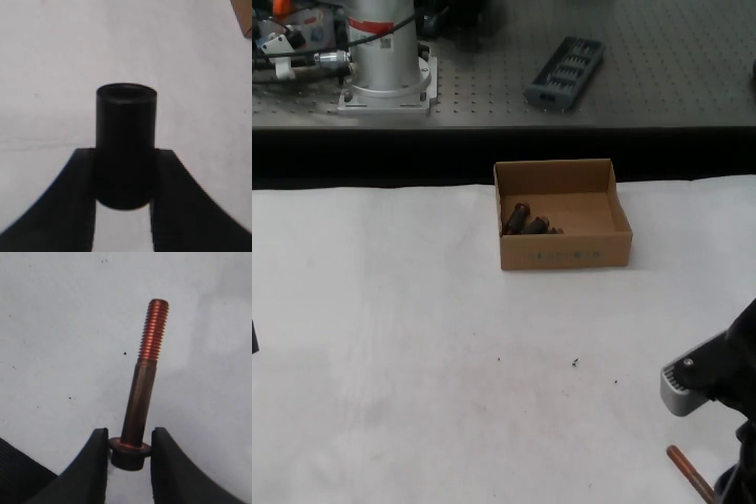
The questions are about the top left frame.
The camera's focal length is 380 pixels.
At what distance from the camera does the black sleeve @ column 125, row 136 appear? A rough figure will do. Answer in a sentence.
From the lens, the black sleeve @ column 125, row 136 is about 4 in away.
